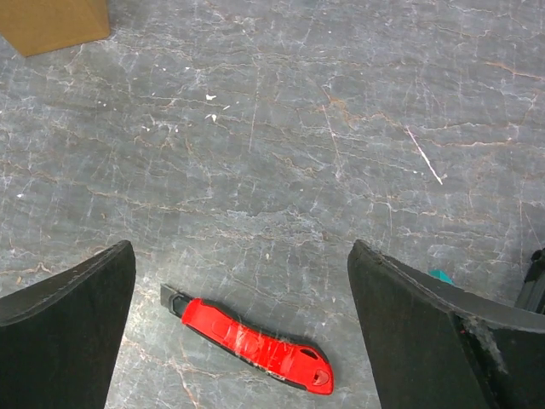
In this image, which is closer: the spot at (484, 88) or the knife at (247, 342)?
the knife at (247, 342)

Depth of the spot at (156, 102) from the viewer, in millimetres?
398 millimetres

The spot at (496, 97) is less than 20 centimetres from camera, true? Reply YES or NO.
NO

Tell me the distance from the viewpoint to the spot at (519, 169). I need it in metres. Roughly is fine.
0.38 metres

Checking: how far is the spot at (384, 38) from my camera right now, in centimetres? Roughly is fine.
42 centimetres

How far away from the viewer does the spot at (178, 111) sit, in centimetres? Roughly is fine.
39 centimetres

